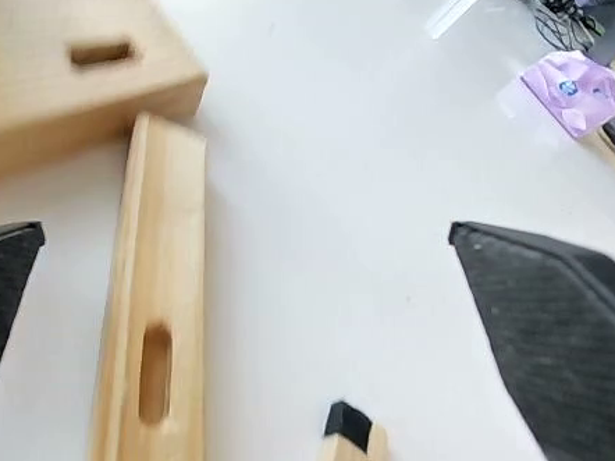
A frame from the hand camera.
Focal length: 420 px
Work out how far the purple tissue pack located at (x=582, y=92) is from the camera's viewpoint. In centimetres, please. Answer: About 55.6 cm.
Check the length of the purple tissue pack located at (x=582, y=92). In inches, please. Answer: Roughly 4.7 in at its longest.
